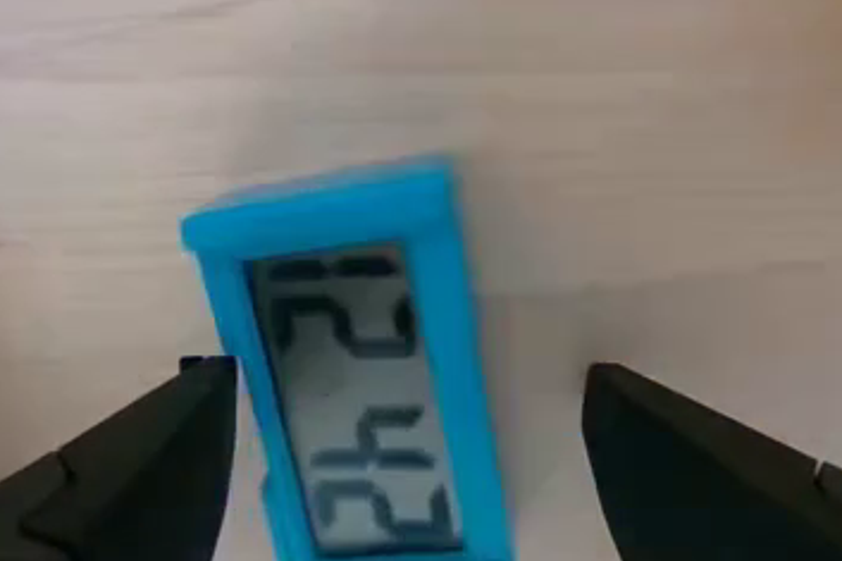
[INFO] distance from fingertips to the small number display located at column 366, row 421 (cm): 0.9
